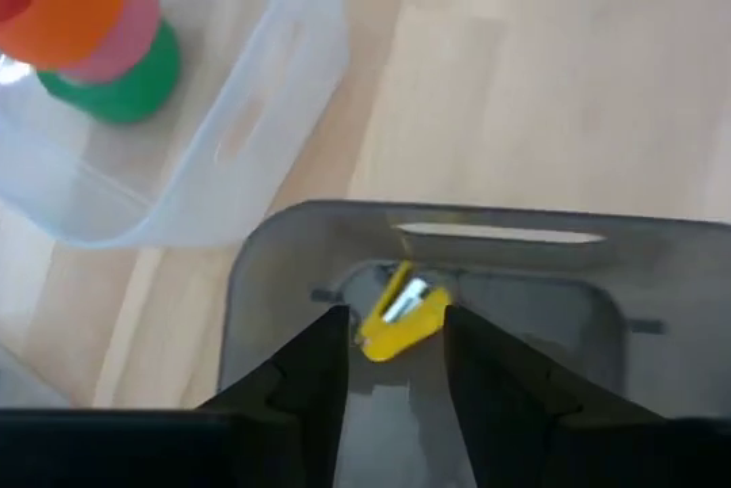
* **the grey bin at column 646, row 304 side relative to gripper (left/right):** Right.
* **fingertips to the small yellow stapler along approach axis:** 57 mm.
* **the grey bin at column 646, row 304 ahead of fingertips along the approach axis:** 60 mm.
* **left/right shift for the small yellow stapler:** 10 mm right.
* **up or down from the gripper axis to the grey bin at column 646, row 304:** Down.
